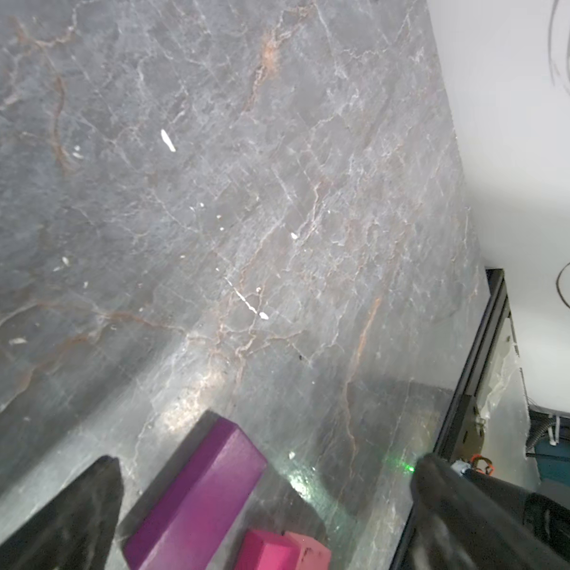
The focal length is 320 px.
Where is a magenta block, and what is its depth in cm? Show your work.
Position in the image: (184, 529)
Edges: (169, 486), (228, 530)
Size in pixels = √((228 - 169)² + (530 - 486)²) = 74 px
Physical size ≈ 3.1 cm
Depth = focal length × physical size / size in pixels = 320 × 3.1 / 74 = 13.4 cm
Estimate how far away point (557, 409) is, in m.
0.538
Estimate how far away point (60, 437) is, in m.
0.109
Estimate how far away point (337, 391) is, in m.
0.210
